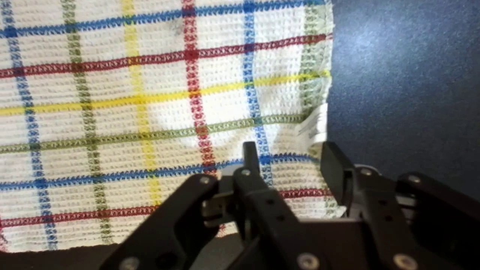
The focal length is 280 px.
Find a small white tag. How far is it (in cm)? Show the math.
Position in the image: (310, 129)
Edge pixels: (294, 128), (326, 129)
Span in the image = sqrt((326 - 294)^2 + (129 - 128)^2) = 32 px
Real span ≈ 2.2 cm
Distance from the camera = focal length * real span / span in the image = 280 * 2.2 / 32 = 19.2 cm
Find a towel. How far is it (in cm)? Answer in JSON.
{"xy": [147, 83], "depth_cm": 20.2}
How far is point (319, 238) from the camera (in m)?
0.09
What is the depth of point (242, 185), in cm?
11.6
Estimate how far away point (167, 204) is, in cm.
10.4
